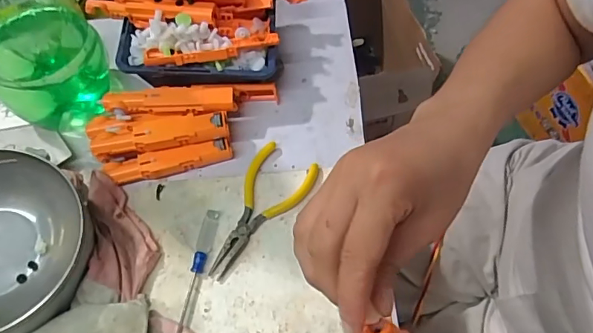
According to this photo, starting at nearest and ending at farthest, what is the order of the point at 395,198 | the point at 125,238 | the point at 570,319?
the point at 395,198 < the point at 570,319 < the point at 125,238

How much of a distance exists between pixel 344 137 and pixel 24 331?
30.1 cm

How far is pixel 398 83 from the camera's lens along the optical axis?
917 mm

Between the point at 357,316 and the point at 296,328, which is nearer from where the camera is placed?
the point at 357,316

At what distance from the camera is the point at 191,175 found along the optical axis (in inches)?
16.99

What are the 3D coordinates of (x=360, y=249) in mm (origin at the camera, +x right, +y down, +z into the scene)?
(30, 39, 220)

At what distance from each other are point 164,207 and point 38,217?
9.9 cm

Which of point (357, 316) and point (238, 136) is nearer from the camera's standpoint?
point (357, 316)

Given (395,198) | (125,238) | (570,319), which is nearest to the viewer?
(395,198)

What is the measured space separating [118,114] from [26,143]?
97mm

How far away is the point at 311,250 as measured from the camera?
239 millimetres

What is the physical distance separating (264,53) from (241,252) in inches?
7.06

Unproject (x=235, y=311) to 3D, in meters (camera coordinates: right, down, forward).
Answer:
(-0.049, 0.115, 0.374)

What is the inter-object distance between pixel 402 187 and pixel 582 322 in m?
0.226

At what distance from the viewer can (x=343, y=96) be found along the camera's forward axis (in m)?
0.459

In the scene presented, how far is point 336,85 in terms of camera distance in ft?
1.525

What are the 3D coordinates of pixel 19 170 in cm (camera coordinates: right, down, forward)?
(-22.0, 0.3, 37.3)

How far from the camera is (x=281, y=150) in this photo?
1.427 ft

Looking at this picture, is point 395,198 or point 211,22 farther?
point 211,22

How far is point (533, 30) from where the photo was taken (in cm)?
34.4

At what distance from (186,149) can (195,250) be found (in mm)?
90

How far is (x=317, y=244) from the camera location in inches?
9.26

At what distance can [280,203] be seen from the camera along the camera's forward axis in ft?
1.341
